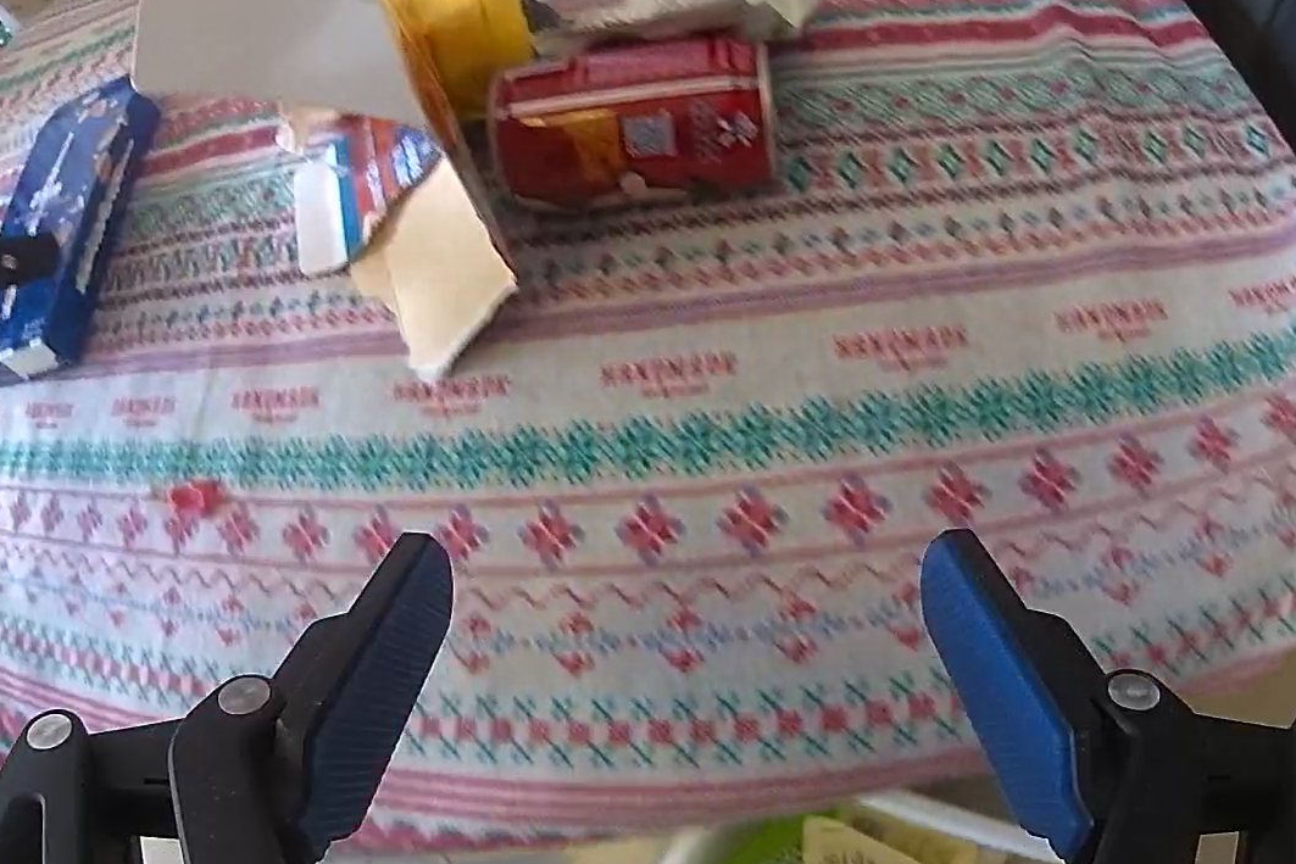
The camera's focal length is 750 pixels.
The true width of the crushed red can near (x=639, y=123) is 4.9 centimetres.
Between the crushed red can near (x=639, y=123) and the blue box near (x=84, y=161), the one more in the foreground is the crushed red can.
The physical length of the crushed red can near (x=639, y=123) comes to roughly 8.4 centimetres.
